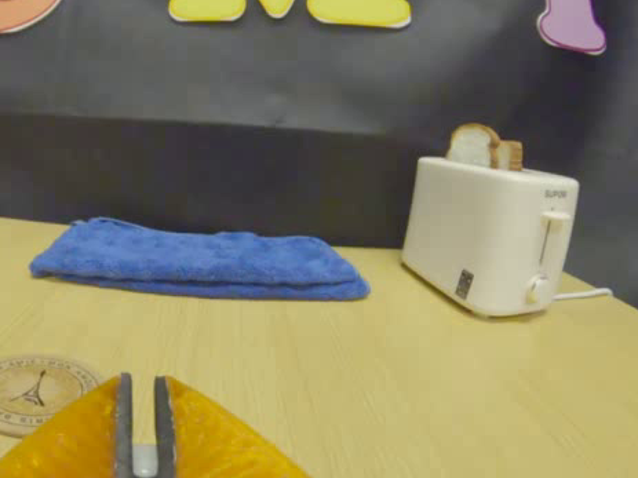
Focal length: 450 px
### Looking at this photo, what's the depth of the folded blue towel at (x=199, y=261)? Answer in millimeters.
Looks like 460 millimeters.

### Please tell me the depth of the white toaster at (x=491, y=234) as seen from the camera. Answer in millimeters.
433 millimeters, roughly.

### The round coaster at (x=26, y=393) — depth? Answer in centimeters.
About 20.9 centimeters.

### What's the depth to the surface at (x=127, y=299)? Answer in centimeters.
Maybe 38.7 centimeters.

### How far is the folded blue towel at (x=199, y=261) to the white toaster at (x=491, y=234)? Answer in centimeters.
roughly 30.9 centimeters

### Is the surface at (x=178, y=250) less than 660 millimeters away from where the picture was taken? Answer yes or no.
yes

